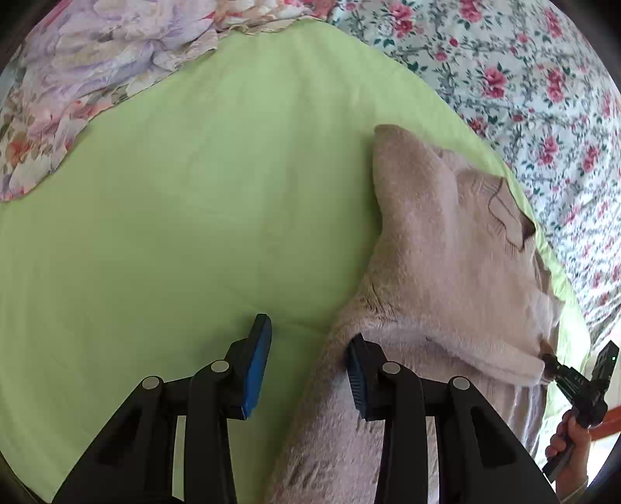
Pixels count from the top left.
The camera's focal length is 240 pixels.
> So how far away from us is the sweater at (446, 251) in this picture in centimeters?
About 15.4 cm.
> From where this photo was taken, how far away is point (276, 196) in centimeters?
About 15.3 cm.
> Give me the direct distance from point (361, 162) to the sweater at (446, 251). [centimeters]
About 9.9 cm.
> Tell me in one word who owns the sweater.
Unknown
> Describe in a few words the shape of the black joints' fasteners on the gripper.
Small and round
> Is point (361, 162) further back in the scene than point (446, 316)? (Y/N)
Y.
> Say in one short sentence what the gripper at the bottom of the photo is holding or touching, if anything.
One of its fingers is touching a brown knit sweater, but its jaws are open.
